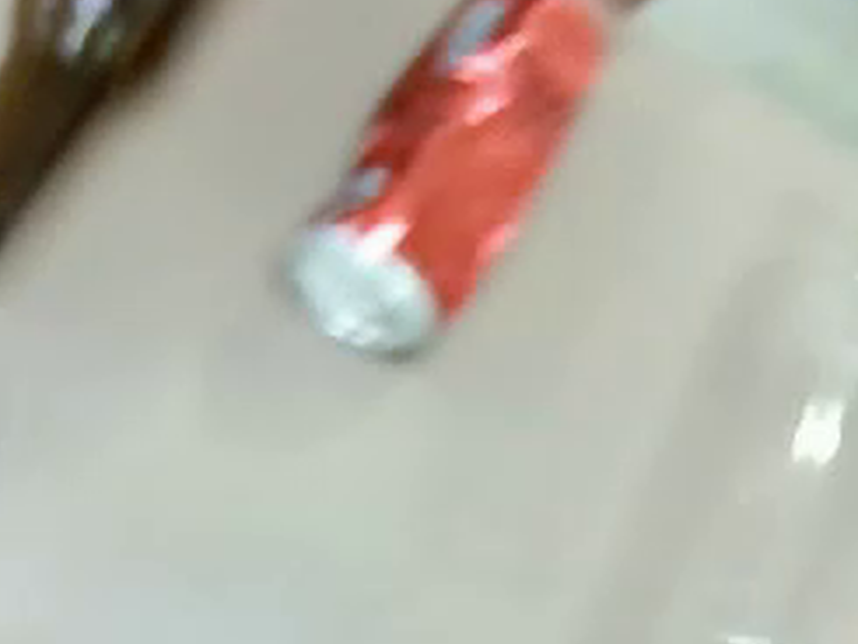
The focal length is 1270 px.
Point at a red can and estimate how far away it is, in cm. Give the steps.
Pixel: (457, 152)
Edge pixels: (376, 116), (527, 206)
Size in the image = sqrt((527 - 376)^2 + (206 - 116)^2) = 176 px
True size: about 5.5 cm
Depth = focal length * true size / size in the image = 1270 * 5.5 / 176 = 39.7 cm
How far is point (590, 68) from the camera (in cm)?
41.0
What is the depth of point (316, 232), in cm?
38.9
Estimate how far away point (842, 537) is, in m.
0.410
